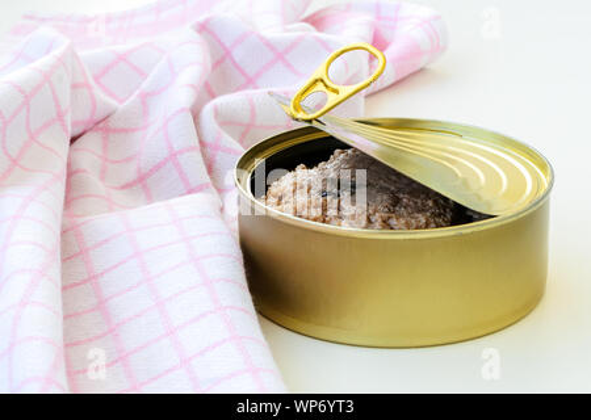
Query: Where along the depth axis is the pull tab ring near (332, 88), counting from the camera? Answer in a sentence.
Result: The pull tab ring near (332, 88) appears at a camera distance of 14.7 in.
Query: How far off is the open tin can lid near (428, 148) from the pull tab ring near (332, 88)? Answer in a sentence.
Result: The straight-line distance between the pull tab ring near (332, 88) and the open tin can lid near (428, 148) is 1.2 in.
Query: From where this photo was taken, how far away is the round metal can near (393, 260)? Answer in a sentence.
Result: The round metal can near (393, 260) is at a depth of 13.4 in.
Query: Work out how far the open tin can lid near (428, 148) is from the camera's viewpoint. Answer in a sentence.
Result: From the look of it, the open tin can lid near (428, 148) is 15.0 in from the camera.
Query: Please give distance of the round metal can near (393, 260) from the spot at pixel (529, 173). Answer in a sentence.
Result: Measured in 3D, the distance from the round metal can near (393, 260) to the spot at pixel (529, 173) is 2.2 in.
